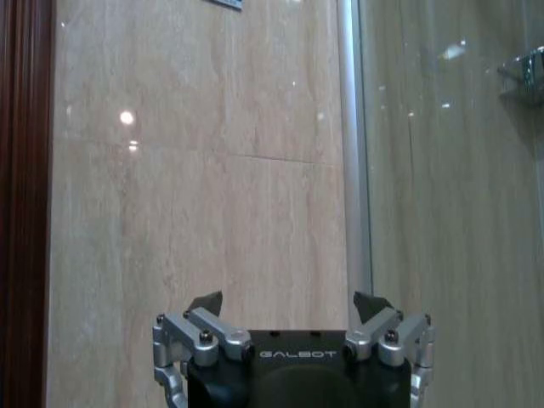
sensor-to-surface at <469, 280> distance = 76 centimeters
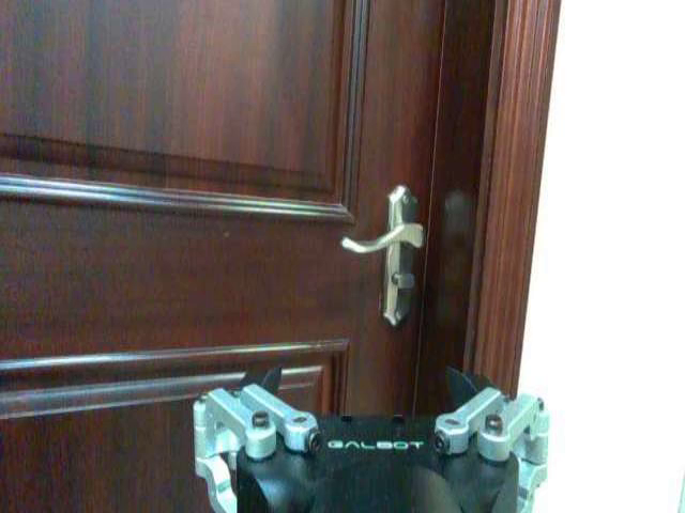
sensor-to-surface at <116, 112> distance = 36 centimeters
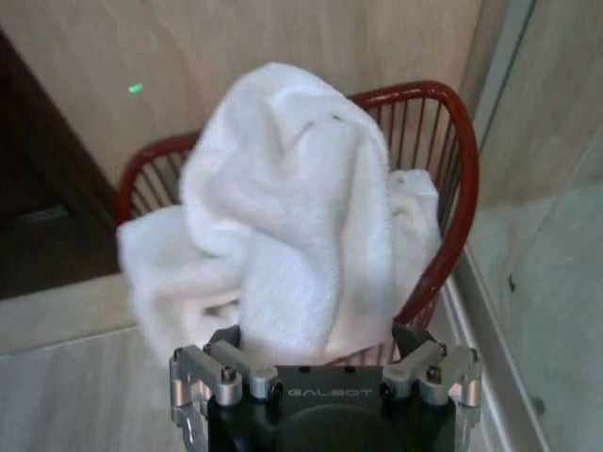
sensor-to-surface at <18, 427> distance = 60 centimeters
